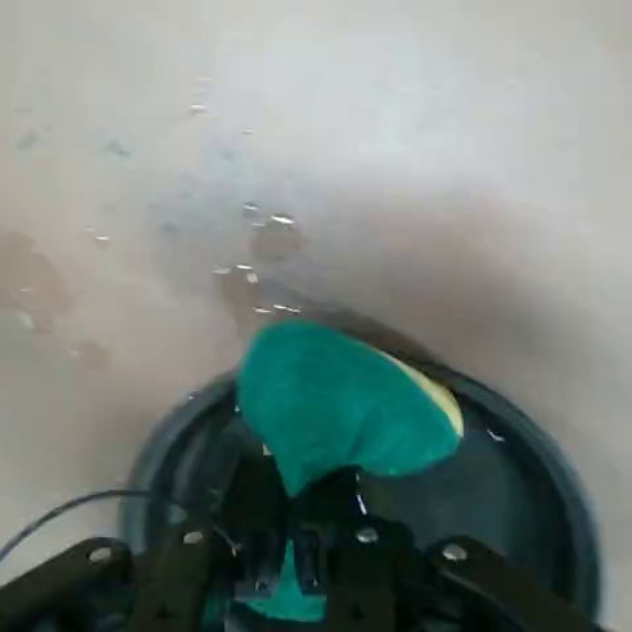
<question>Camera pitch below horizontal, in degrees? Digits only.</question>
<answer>74</answer>
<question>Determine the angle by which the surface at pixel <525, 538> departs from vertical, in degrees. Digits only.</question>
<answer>77</answer>
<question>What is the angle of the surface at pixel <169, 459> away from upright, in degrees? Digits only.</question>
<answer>76</answer>
